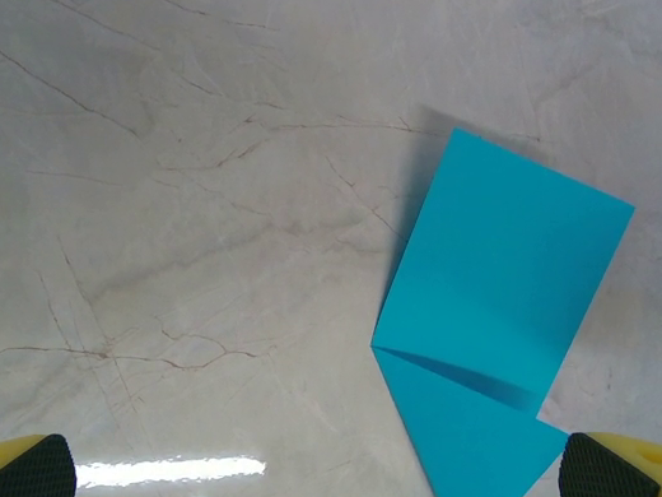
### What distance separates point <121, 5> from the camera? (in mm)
146 millimetres

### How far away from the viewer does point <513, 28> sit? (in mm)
255 millimetres

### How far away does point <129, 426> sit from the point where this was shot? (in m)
0.152 metres

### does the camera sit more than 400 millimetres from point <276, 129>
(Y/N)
N

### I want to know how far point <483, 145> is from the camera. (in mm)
211 millimetres

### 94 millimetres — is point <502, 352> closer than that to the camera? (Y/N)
N

